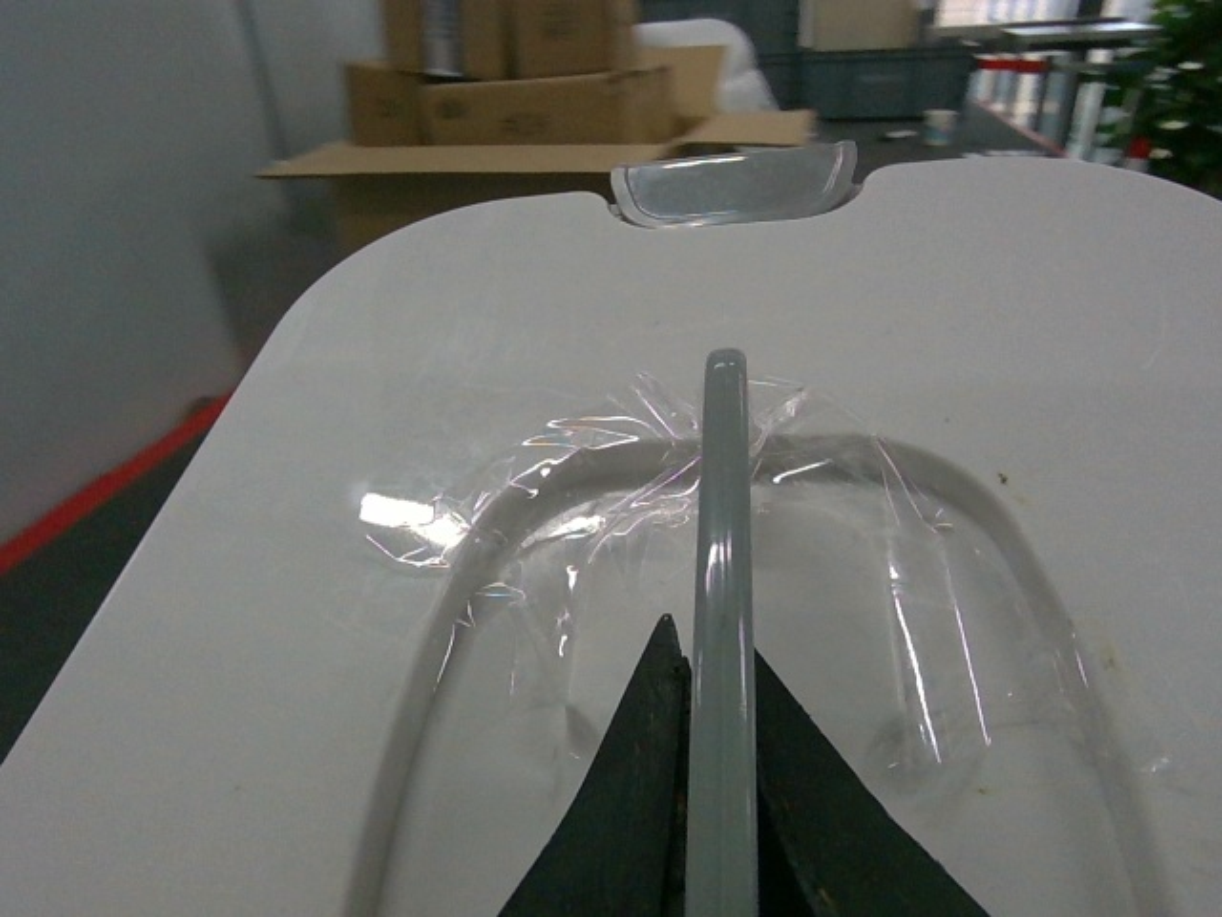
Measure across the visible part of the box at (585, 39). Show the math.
Actual span ≈ 14.8 cm
Endpoints: (510, 39), (632, 39)
Span in the image = 632 − 510 = 122 px
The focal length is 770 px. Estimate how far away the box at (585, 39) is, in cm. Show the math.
Distance from the camera = focal length × actual span ÷ span in the image = 770 × 14.8 ÷ 122 = 93.4 cm
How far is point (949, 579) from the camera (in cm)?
12.0
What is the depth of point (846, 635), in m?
0.116
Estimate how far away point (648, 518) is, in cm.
13.7
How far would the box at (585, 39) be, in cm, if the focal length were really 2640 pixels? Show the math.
Distance from the camera = focal length × actual span ÷ span in the image = 2640 × 14.8 ÷ 122 = 320.3 cm
